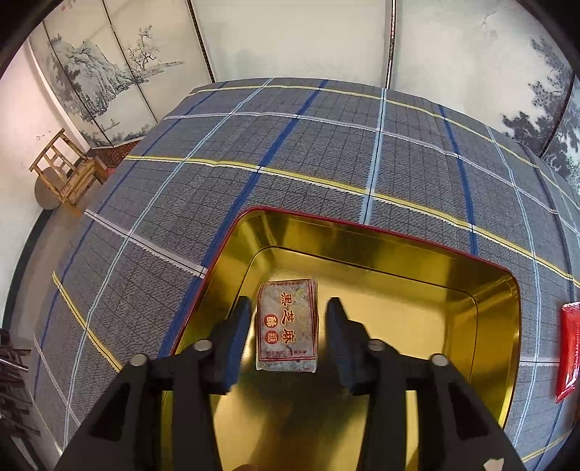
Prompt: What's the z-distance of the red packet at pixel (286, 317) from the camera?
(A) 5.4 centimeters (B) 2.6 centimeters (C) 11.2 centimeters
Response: C

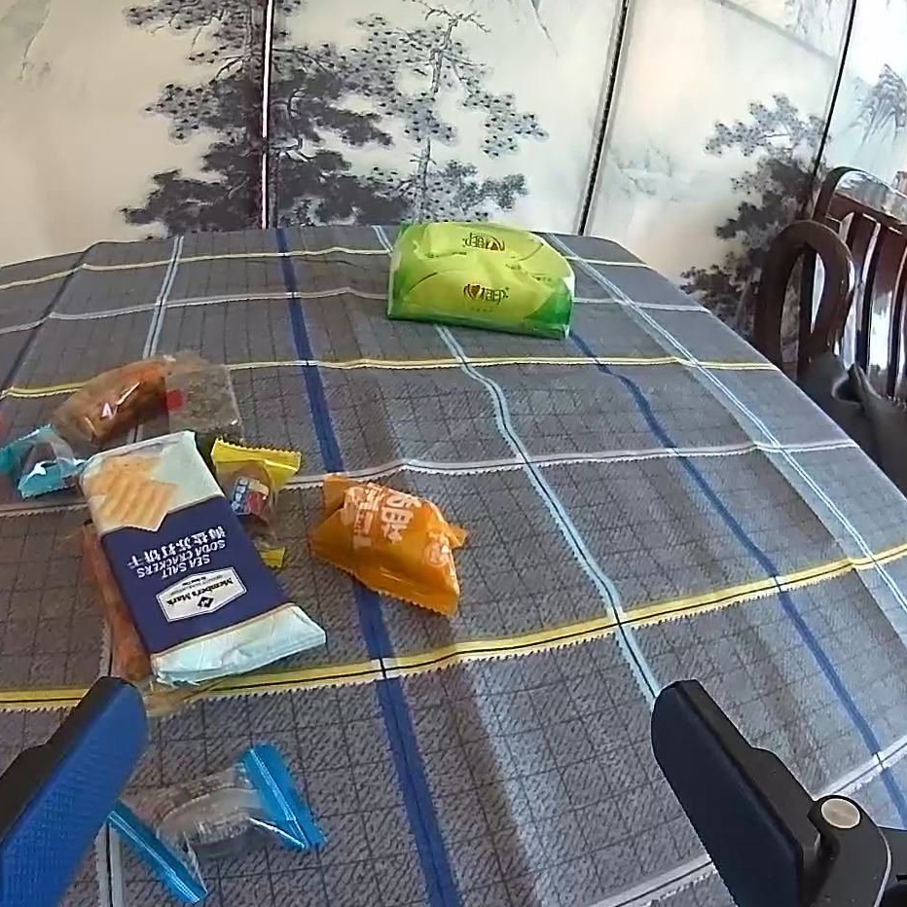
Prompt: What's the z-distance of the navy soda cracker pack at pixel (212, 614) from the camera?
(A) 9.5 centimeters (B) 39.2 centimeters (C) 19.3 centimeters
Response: C

